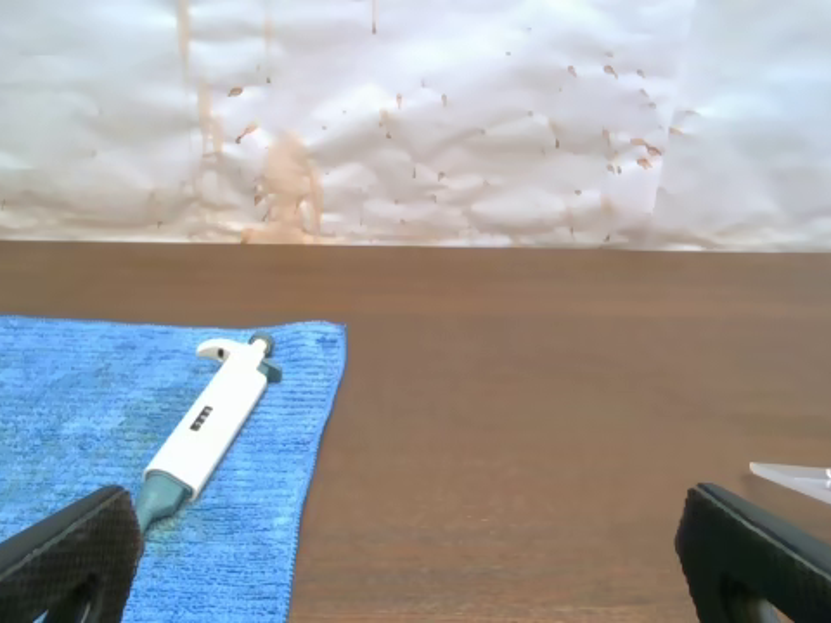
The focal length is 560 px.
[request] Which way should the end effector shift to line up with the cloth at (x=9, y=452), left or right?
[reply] left
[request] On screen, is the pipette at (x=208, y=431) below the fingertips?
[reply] No.
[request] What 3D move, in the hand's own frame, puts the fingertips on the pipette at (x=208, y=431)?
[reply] 120 mm left; 132 mm down; 182 mm forward.
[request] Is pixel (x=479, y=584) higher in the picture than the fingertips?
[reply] No.
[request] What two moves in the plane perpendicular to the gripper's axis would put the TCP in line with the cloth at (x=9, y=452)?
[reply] 246 mm left; 152 mm down.
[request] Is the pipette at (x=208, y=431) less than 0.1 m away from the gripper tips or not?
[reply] no
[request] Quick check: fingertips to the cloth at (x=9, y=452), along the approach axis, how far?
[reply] 178 mm forward.
